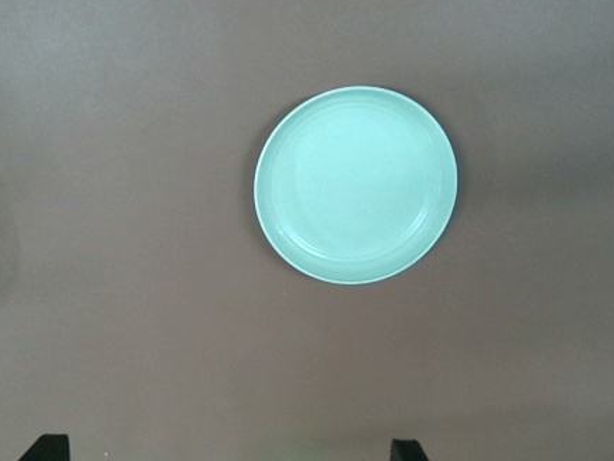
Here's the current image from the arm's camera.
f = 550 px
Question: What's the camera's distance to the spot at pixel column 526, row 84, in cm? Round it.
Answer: 54 centimetres

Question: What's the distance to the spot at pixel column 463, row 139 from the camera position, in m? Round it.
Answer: 0.56 metres

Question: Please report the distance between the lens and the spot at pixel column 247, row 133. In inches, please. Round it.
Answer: 22 inches

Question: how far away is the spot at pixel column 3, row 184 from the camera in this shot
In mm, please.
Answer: 552 millimetres

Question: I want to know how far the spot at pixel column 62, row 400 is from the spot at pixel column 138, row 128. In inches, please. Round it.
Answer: 14 inches

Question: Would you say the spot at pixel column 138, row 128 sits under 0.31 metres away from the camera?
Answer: No

